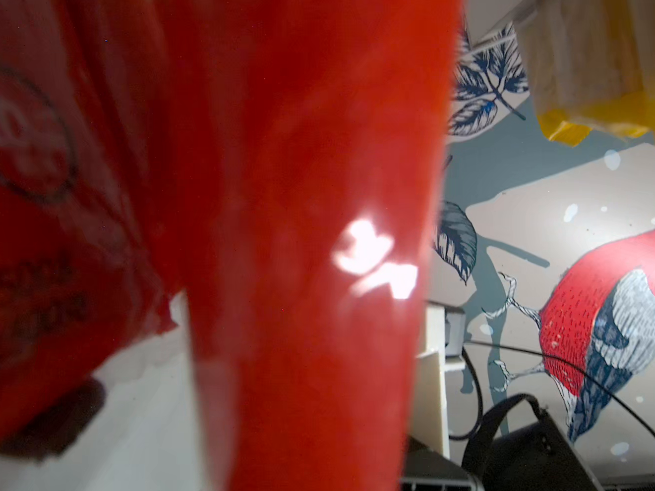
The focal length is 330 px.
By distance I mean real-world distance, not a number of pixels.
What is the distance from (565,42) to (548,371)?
554 millimetres

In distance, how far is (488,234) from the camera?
1.741 ft

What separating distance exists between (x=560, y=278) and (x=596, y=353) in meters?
0.129

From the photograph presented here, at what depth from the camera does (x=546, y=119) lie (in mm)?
205

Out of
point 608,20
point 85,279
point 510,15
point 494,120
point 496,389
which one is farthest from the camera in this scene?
point 496,389

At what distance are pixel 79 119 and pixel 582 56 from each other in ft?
0.638

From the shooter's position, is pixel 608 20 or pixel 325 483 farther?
pixel 608 20

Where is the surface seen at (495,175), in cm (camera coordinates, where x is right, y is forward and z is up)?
(23.4, 50.6, 9.4)

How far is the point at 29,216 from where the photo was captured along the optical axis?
0.046m

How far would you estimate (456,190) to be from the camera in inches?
20.34

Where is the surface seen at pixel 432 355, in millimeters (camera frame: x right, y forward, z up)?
(60, 209, -60)

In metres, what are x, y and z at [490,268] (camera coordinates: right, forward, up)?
(0.242, 0.545, -0.031)

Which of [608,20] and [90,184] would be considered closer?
[90,184]

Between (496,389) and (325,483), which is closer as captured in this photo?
(325,483)

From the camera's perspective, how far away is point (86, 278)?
5.6 centimetres

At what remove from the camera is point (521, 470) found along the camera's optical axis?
23.1 centimetres

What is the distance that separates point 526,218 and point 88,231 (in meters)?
0.565

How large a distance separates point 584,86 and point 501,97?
1.165ft

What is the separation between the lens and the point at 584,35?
0.153 meters

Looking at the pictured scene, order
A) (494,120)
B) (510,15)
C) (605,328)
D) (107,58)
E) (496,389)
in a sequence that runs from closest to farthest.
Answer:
(107,58) < (510,15) < (494,120) < (605,328) < (496,389)

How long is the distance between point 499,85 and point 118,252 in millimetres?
529

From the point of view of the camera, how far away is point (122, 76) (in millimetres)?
81

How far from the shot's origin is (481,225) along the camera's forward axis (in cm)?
52.8
